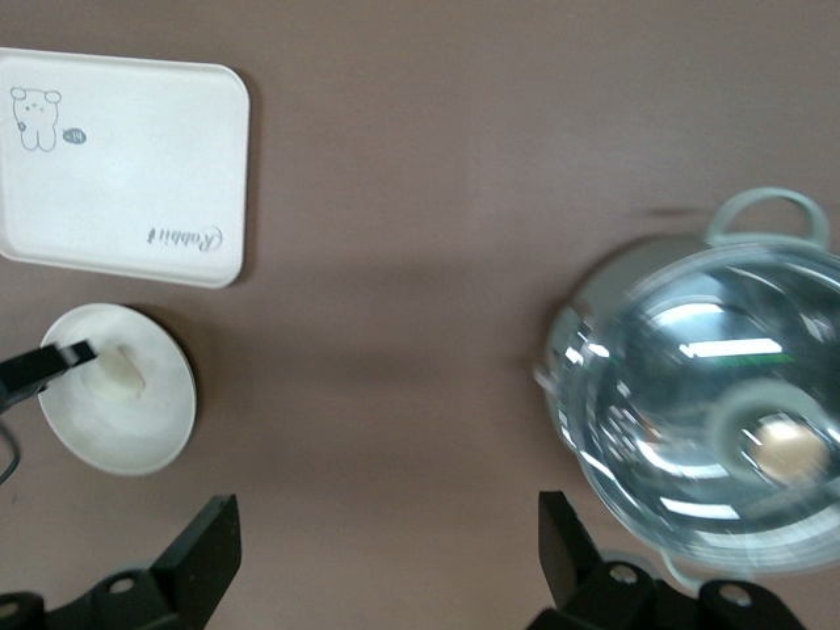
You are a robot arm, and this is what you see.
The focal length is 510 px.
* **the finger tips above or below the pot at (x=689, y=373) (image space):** Below
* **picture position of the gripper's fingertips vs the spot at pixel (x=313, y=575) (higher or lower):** Higher
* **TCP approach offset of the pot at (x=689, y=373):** 28cm
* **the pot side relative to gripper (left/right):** Right
